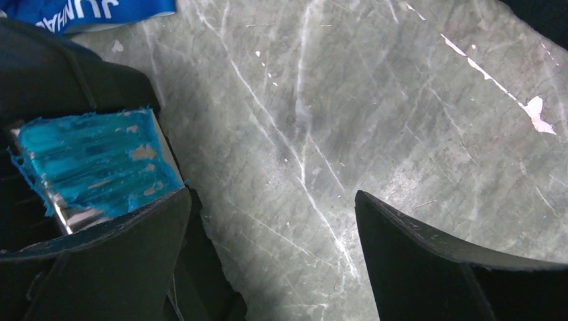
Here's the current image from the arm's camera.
### Camera distance of the surface at (393,239), in cm? Roughly is fine.
10 centimeters

### Tell me how far it is between the surface at (123,101) and the surface at (127,182). Give it in cm. Roughly is fine.
6 centimeters

### Estimate the true distance between the surface at (233,164) and the surface at (514,43). Give it in cm. Roughly is fine.
24 centimeters

### Estimate depth: the surface at (233,164). Give it in cm. Roughly is fine.
27 centimeters

### Could you estimate how much farther the surface at (514,43) is from the camera than the surface at (127,182), in cm? Roughly is fine.
4 centimeters

### I'd like to know which is nearer the camera: the surface at (179,196) or the surface at (123,101).
the surface at (179,196)

### Guess how far the surface at (178,249) is from the lens. Give it in cm. Roughly is fine.
13 centimeters

### Checking: how far is the surface at (178,249) from the surface at (393,239), in cm? Roughly is fine.
9 centimeters

